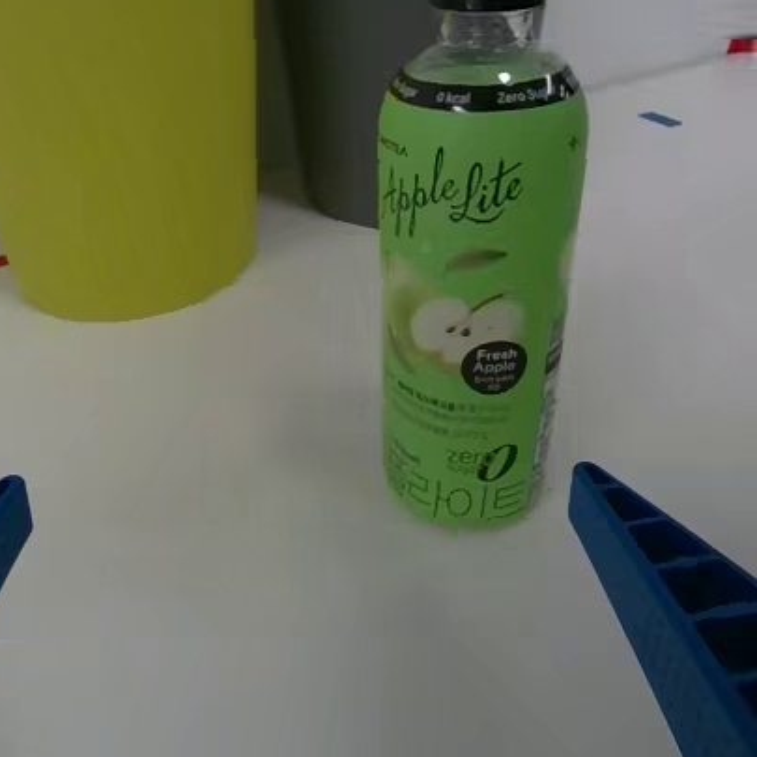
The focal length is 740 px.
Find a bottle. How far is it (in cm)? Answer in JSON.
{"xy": [481, 163], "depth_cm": 19.9}
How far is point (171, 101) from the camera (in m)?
0.37
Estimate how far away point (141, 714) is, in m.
0.23
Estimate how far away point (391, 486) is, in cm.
29.1
